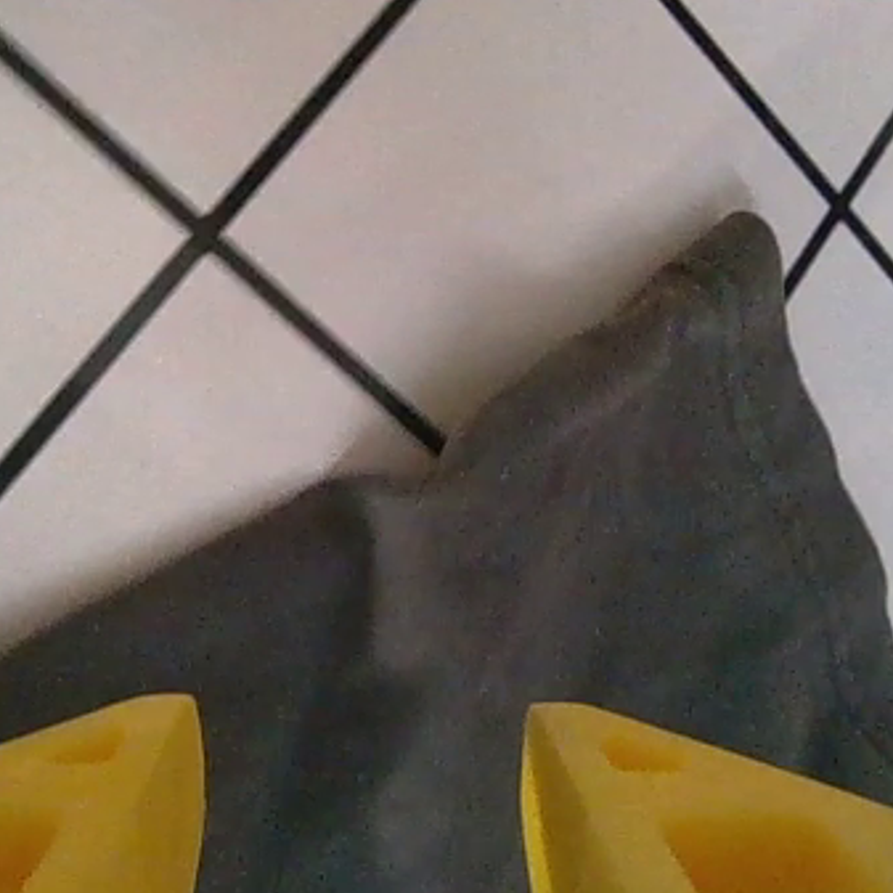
distance, fingertips to the dark fabric at (637,541) = 12.1 cm.
